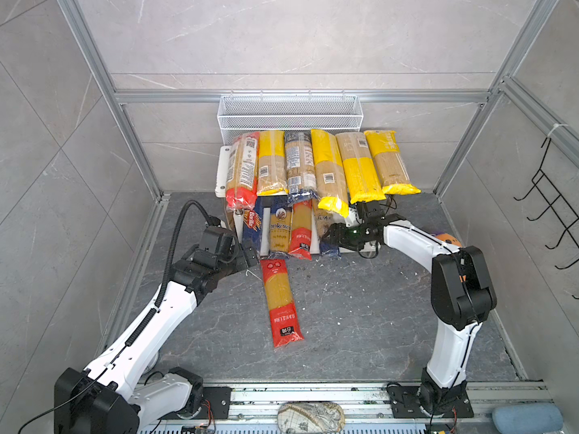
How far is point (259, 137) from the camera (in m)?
0.861
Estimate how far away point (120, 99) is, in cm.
93.1
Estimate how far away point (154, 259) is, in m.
1.033
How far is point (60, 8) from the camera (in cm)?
74.1
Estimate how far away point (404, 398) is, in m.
0.751
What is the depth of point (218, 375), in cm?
79.6
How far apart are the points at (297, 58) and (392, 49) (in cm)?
27.0
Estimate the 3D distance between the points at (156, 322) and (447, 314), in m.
0.504
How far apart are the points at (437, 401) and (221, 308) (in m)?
0.609
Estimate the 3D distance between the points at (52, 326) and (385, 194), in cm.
87.0
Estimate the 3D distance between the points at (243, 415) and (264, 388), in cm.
8.0
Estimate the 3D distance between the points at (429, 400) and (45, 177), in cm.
101.8
